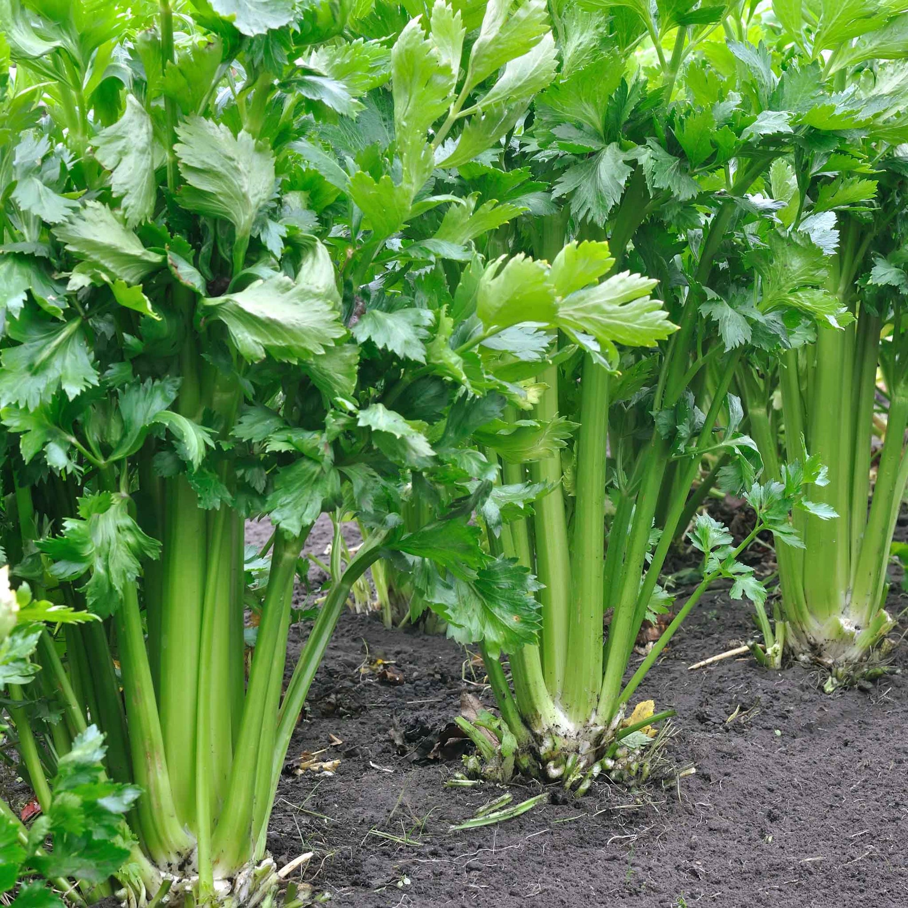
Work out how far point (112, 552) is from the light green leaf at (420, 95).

32.7 centimetres.

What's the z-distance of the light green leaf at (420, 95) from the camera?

90.4 centimetres.

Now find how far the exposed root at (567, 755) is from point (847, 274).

51.3 centimetres.

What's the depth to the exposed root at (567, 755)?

113.9 centimetres.

